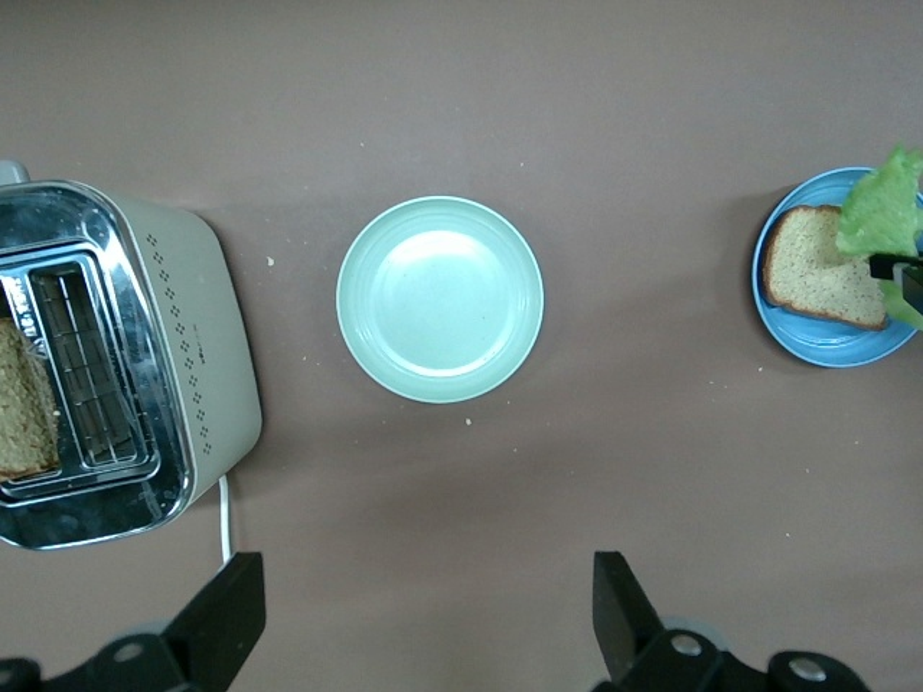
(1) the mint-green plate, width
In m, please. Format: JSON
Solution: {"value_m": 0.199}
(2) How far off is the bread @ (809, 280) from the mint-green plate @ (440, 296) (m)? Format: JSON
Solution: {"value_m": 0.366}
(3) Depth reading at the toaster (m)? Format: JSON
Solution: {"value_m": 0.369}
